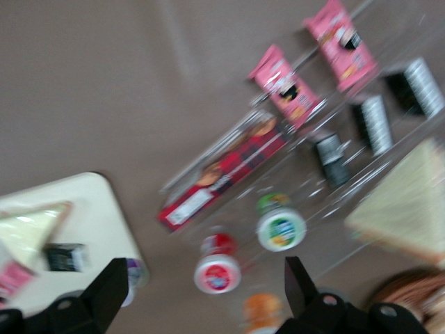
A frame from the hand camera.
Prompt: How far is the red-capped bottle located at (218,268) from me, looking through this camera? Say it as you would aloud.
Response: Fifteen inches

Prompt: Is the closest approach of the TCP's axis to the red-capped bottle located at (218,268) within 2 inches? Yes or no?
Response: No

